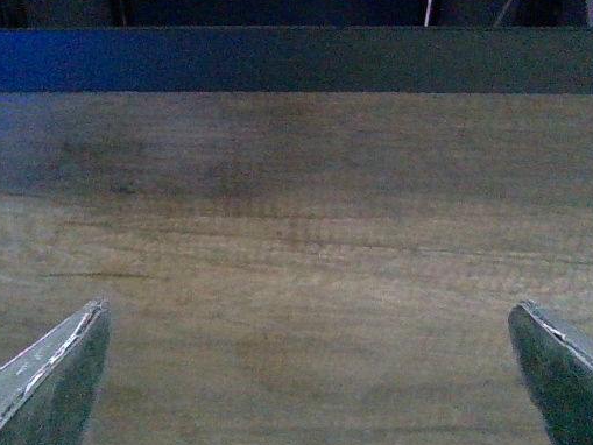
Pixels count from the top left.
The range from the camera to point column 77, row 372 is 8.3 cm.
The z-distance from the camera to point column 135, row 267 is 27.2 cm.
Relative to the camera, point column 509, row 155 sits at a depth of 24.0 cm.
The distance from point column 509, row 155 to point column 293, row 145 is 11.0 cm.
